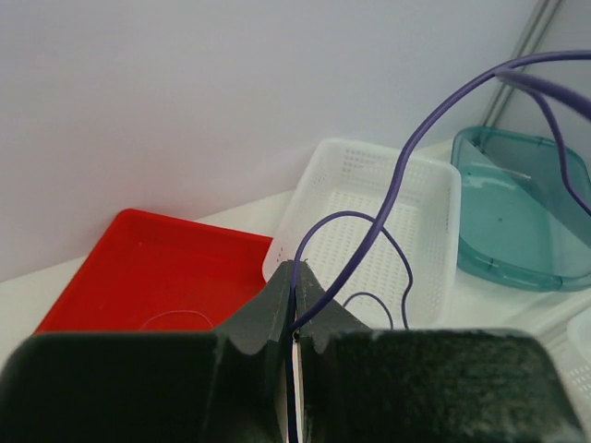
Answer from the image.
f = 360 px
(1) How much farther than point column 31, row 41 is point column 238, row 218 from the camera?
a) 9.0 centimeters b) 4.9 centimeters c) 16.5 centimeters d) 30.2 centimeters
Solution: d
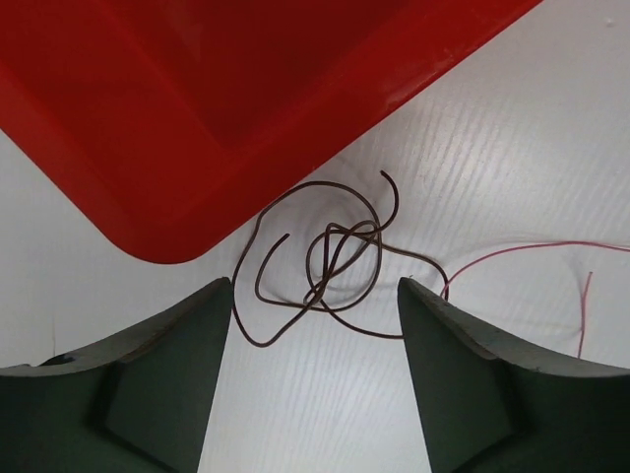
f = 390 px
(2) How much farther than point column 151, row 448 is point column 303, row 327 from the camera?
a) 8.2 centimeters b) 12.5 centimeters
Solution: b
